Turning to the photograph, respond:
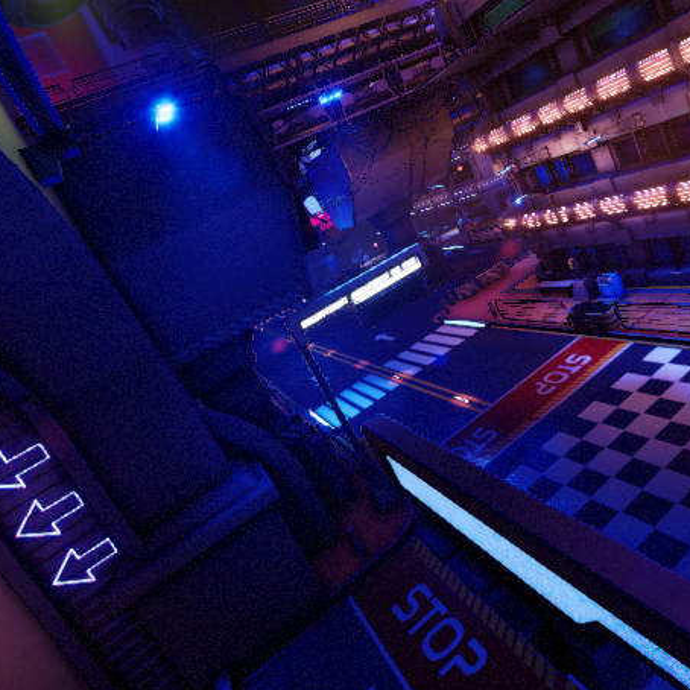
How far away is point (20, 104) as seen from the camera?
644 centimetres

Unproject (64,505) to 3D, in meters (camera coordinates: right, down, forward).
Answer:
(-6.51, 3.69, 12.30)

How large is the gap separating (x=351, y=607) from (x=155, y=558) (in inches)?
211

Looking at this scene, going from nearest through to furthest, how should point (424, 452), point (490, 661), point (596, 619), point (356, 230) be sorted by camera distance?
point (596, 619) → point (424, 452) → point (490, 661) → point (356, 230)

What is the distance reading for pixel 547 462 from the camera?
1503 centimetres

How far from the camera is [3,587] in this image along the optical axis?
494 inches

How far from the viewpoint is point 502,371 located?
70.9 feet

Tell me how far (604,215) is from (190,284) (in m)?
17.7

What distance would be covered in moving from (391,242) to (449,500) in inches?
1511

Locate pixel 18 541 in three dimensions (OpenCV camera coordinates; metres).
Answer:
(-7.34, 4.40, 12.07)

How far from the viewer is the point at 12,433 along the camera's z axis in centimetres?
1175

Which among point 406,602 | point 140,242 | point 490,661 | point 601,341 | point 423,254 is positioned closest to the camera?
point 490,661

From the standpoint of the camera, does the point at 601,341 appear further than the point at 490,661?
Yes

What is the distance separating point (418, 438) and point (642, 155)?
64.9 feet

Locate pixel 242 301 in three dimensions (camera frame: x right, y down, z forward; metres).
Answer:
(-3.13, -1.41, 15.33)

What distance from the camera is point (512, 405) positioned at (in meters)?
18.8

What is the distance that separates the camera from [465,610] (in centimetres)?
1208

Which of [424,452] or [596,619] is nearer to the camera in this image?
[596,619]

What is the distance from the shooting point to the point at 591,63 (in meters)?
18.3

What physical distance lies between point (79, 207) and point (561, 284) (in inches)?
867

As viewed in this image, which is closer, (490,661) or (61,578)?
(490,661)

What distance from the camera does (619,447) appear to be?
14.1 metres

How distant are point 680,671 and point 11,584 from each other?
13.5m
